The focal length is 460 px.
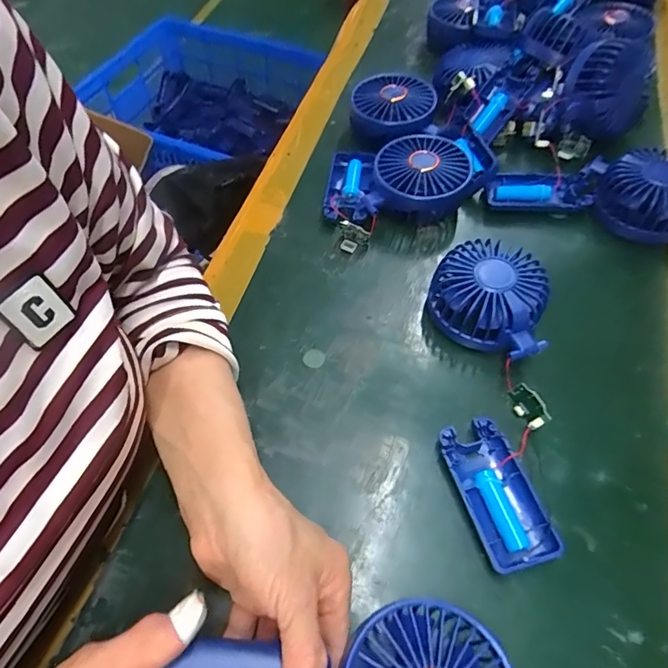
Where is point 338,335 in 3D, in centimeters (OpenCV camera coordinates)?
(0.3, 0.2, 37.5)

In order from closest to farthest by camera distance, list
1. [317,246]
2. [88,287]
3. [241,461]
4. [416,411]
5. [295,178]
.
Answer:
[88,287] < [241,461] < [416,411] < [317,246] < [295,178]

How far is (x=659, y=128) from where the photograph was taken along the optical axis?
0.529 m

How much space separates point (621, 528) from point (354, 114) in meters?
0.431

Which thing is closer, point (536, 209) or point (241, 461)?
point (241, 461)

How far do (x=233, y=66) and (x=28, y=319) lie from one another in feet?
4.909

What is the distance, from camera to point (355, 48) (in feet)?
2.125

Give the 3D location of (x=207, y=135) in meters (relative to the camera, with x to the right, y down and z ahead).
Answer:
(-0.352, -0.543, 1.284)

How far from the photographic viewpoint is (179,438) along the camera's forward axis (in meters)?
0.260

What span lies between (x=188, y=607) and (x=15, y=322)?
0.147 metres

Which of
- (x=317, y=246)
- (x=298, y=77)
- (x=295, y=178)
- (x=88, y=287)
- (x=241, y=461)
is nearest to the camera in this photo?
(x=88, y=287)

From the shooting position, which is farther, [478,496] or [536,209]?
[536,209]

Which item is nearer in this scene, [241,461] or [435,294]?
[241,461]

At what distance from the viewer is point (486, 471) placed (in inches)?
11.98

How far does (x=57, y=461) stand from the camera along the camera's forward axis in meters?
0.204

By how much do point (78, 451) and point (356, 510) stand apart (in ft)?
0.571

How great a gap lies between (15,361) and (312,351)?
0.701ft

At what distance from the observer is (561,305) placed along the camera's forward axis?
1.326 ft

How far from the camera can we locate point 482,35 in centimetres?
53.8

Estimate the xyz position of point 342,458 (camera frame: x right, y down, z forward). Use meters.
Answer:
(0.005, 0.088, 0.322)

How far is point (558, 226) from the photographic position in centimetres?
44.7

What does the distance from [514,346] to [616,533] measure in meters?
0.135

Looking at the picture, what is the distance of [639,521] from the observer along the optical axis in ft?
0.988
